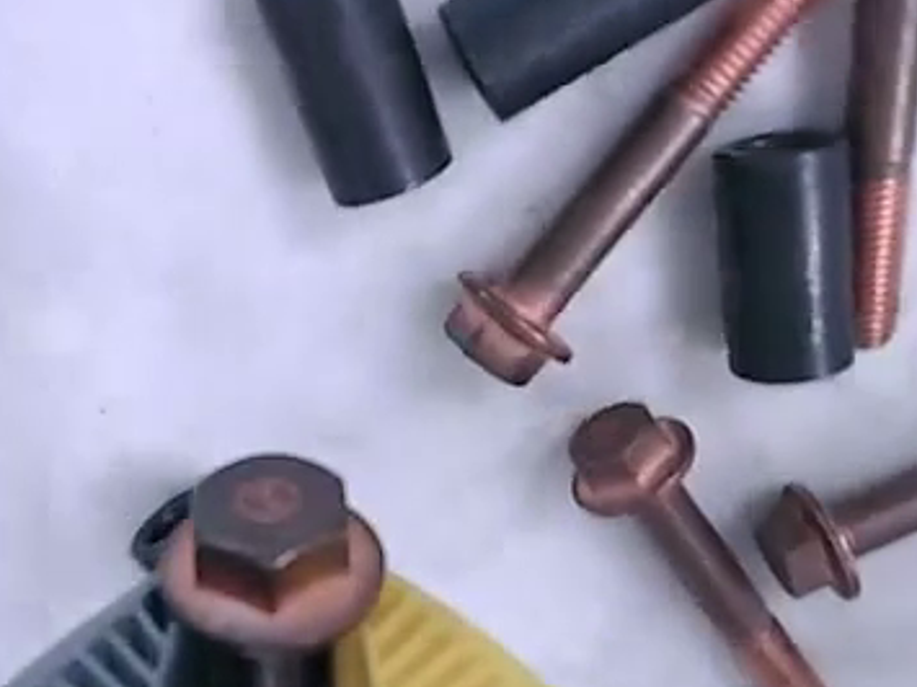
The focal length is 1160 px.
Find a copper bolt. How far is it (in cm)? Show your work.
Position in the image: (502, 318)
Opposite edges: (473, 360), (810, 7)
Apparent span = √((810 - 473)² + (360 - 7)²) = 488 px
Real span ≈ 6.5 cm
Depth = focal length × real span / apparent span = 1160 × 6.5 / 488 = 15.5 cm
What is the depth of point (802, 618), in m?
0.197
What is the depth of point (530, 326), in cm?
16.6
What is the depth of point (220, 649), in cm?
11.7
